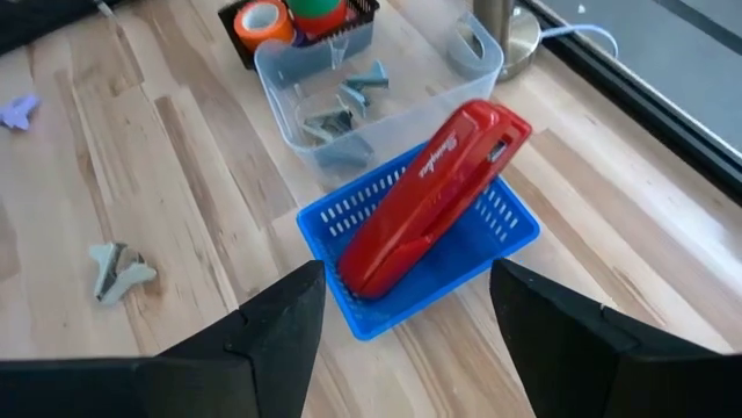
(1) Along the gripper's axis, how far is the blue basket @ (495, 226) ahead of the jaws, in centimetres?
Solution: 19.2 cm.
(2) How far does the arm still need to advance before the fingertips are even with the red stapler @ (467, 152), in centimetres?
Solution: About 13.2 cm.
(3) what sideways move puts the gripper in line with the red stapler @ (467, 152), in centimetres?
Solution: For the red stapler @ (467, 152): 4.3 cm right.
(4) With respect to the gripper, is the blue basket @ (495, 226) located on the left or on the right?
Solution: The blue basket @ (495, 226)? right.
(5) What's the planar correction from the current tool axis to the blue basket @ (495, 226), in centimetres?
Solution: It's 8.5 cm right and 6.9 cm down.
